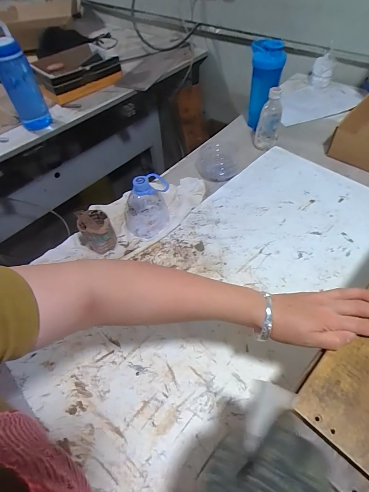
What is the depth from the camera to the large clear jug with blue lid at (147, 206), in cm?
63.5
